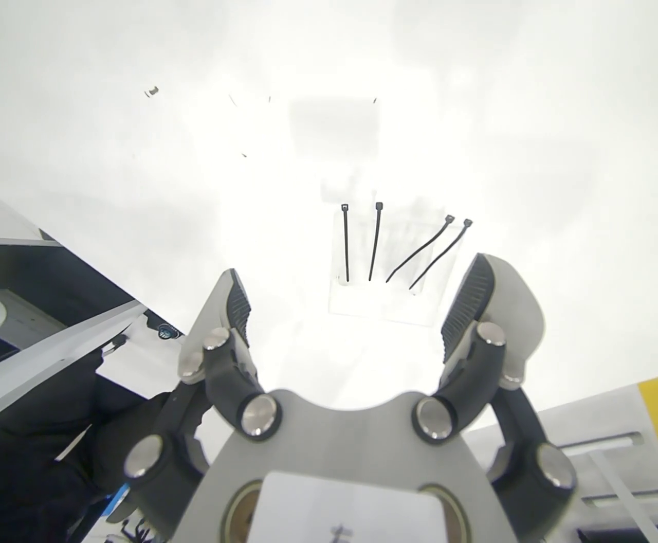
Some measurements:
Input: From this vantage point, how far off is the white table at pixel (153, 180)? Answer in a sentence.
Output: From the lens, the white table at pixel (153, 180) is about 20.4 cm away.
